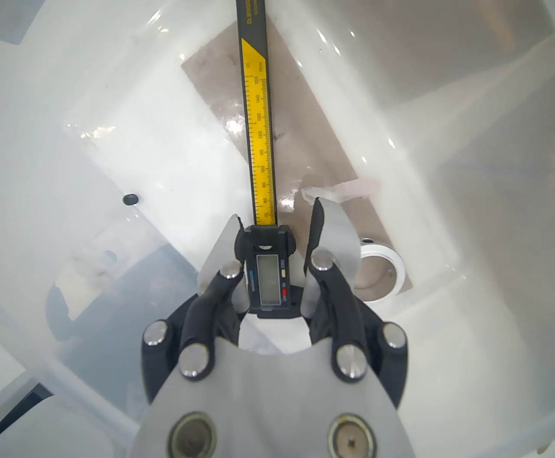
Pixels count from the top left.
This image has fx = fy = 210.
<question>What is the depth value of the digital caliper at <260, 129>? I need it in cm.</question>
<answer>12.0</answer>
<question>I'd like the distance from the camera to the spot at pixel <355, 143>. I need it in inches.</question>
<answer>5.2</answer>
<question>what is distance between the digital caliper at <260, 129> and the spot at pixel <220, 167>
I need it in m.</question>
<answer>0.037</answer>
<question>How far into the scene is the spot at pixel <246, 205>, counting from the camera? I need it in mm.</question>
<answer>145</answer>
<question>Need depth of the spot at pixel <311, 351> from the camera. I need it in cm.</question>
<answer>6.0</answer>
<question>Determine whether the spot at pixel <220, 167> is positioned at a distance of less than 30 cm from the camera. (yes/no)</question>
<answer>yes</answer>
